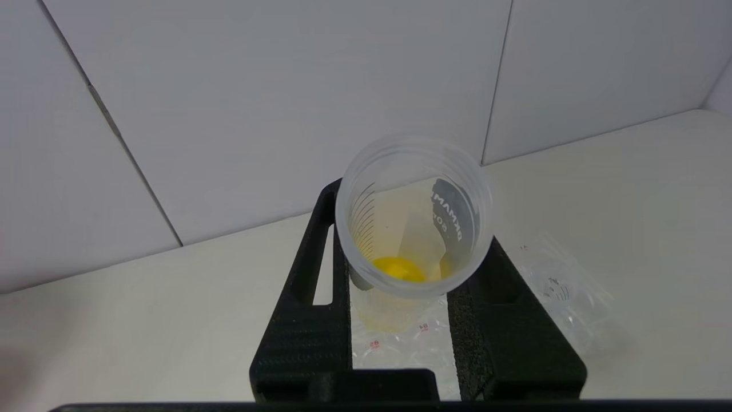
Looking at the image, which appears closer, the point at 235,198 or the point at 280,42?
the point at 280,42

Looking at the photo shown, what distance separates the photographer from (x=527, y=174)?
49.6 centimetres

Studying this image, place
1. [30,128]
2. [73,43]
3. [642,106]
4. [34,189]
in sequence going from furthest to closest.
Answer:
[642,106] → [34,189] → [30,128] → [73,43]

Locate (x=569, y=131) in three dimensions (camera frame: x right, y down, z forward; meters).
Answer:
(0.299, -0.103, 0.528)

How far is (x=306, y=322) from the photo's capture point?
7.5cm

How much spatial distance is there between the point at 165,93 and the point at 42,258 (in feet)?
0.759

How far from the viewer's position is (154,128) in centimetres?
33.9

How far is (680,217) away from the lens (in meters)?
0.425

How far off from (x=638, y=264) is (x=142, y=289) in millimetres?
525

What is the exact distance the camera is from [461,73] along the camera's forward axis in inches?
16.13

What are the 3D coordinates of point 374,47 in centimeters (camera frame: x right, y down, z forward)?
(1.2, -15.2, 35.9)

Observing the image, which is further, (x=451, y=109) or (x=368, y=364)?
(x=451, y=109)

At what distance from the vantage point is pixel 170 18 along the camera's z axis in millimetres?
290

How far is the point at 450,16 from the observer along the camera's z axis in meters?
0.364

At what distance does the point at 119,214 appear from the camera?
38.1 centimetres

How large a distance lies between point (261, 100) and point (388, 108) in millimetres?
136

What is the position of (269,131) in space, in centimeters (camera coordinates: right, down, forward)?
(-9.6, -7.3, 37.9)

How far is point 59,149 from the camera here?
32.3 centimetres

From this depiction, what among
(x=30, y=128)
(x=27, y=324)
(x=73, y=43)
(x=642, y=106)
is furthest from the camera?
(x=642, y=106)

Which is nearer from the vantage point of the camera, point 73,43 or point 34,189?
point 73,43

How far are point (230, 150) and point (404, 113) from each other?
0.193 m

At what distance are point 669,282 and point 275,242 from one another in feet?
1.359

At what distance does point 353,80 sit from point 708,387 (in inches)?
15.80
